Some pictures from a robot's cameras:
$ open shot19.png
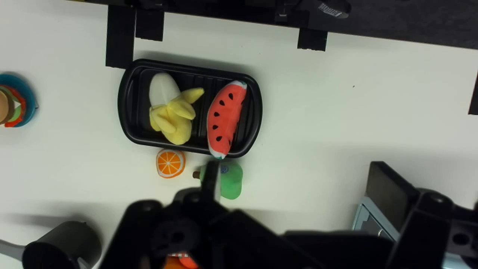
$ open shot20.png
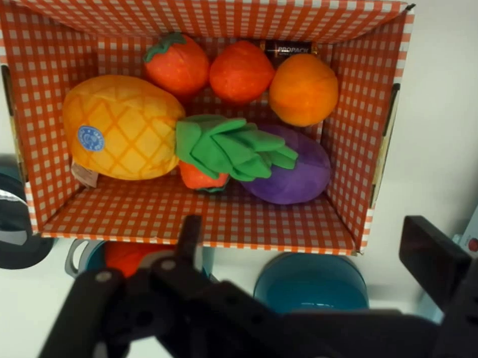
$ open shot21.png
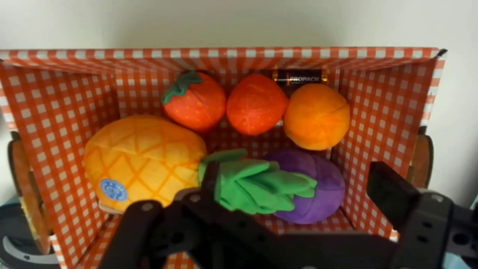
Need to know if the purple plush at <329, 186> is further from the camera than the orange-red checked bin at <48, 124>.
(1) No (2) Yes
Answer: 2
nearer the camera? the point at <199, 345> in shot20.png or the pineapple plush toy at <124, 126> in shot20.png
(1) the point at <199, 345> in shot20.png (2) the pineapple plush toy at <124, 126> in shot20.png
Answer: 1
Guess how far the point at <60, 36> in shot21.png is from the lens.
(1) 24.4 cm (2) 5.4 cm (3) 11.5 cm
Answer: 1
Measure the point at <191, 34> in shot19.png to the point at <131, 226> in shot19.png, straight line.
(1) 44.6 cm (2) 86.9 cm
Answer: 1
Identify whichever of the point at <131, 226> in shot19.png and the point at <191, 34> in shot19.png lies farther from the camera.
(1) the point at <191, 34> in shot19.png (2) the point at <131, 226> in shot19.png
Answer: 1
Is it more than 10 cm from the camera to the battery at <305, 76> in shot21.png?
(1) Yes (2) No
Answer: 1
